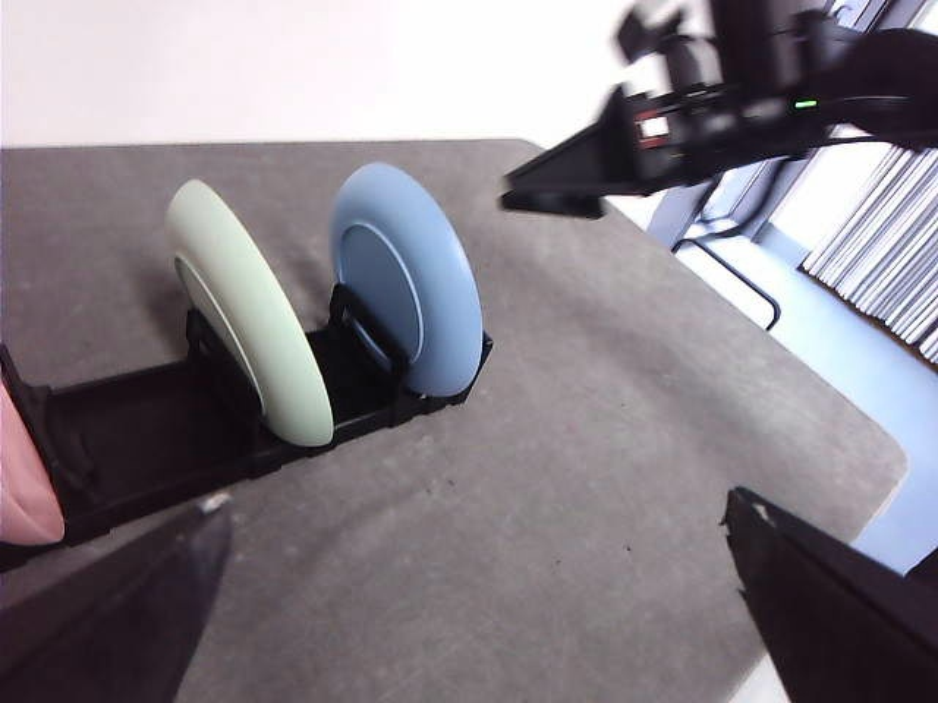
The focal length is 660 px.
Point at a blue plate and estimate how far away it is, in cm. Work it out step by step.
Pixel: (399, 255)
Opposite edges: (347, 180), (474, 372)
Size in the image = sqrt((474 - 347)^2 + (372 - 180)^2) = 230 px
Physical size ≈ 17.7 cm
Depth = focal length * physical size / size in the image = 660 * 17.7 / 230 = 50.8 cm
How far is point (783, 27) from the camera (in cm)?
36.7
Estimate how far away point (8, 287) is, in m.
0.544
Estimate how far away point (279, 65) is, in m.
0.804
